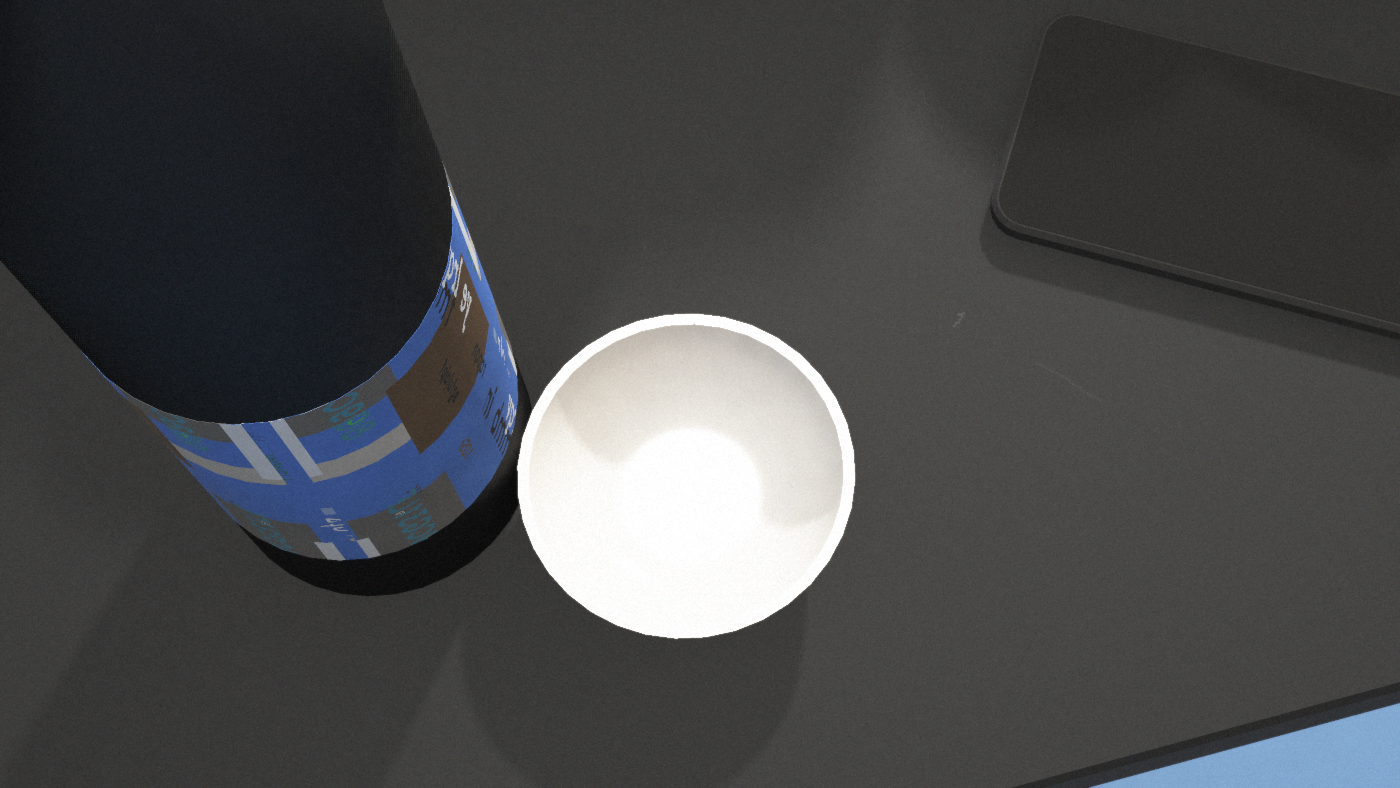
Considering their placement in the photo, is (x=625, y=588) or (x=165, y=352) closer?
(x=165, y=352)

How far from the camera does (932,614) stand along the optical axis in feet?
2.055

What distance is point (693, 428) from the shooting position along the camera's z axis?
64.2cm

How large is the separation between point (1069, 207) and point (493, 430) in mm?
181

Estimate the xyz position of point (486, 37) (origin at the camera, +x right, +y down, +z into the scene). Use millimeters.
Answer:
(-63, -106, 688)

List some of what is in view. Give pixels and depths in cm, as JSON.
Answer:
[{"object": "bowl", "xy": [686, 476], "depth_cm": 63.8}]

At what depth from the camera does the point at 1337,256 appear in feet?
2.114

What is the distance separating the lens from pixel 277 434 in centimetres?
49.6

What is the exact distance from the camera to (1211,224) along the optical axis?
0.649 m

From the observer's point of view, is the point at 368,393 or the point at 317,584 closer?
the point at 368,393

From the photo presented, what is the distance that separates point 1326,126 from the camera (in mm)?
657

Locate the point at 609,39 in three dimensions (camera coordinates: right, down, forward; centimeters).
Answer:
(-2.7, -10.5, 68.6)

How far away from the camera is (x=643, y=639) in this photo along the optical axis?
0.628 metres

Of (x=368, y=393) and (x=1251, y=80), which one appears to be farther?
(x=1251, y=80)

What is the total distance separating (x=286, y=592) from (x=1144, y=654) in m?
0.233

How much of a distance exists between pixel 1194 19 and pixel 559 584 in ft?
0.826

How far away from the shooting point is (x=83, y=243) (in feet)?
1.339

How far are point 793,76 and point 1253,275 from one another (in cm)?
14.4
